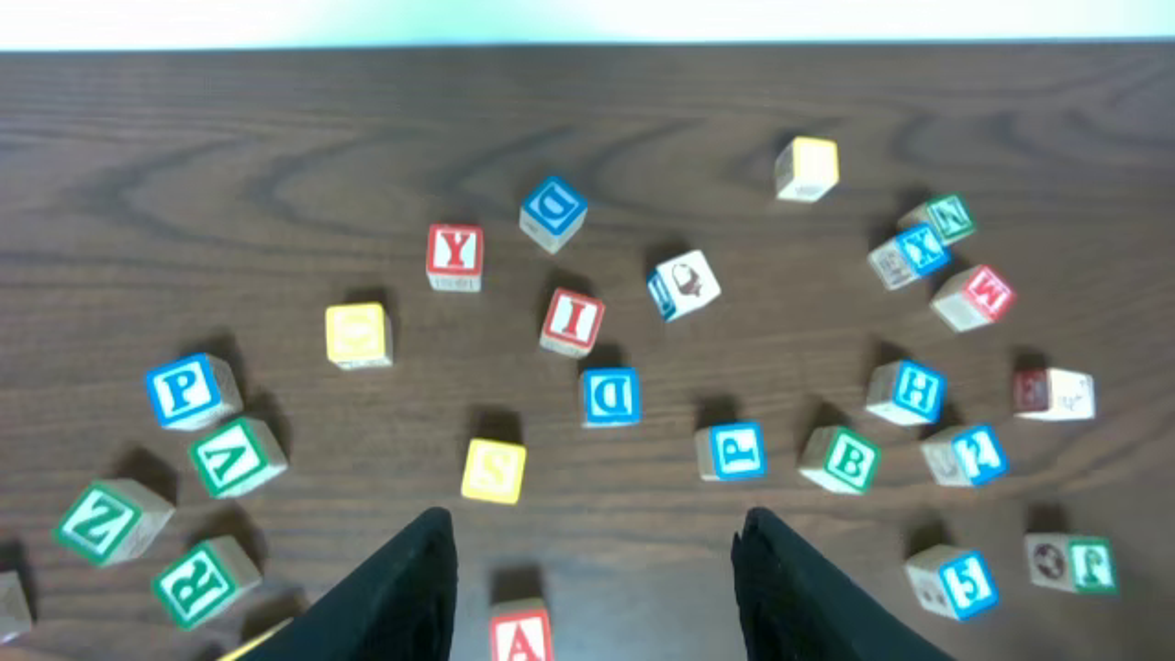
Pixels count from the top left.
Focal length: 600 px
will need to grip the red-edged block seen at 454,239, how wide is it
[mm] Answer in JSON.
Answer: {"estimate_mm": 30}
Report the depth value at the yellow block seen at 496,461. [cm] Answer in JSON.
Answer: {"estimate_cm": 32}
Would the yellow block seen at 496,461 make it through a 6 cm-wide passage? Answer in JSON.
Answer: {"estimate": true}
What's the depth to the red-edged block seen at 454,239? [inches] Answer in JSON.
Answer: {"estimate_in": 13}
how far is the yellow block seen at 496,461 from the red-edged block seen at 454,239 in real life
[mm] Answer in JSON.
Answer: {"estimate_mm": 127}
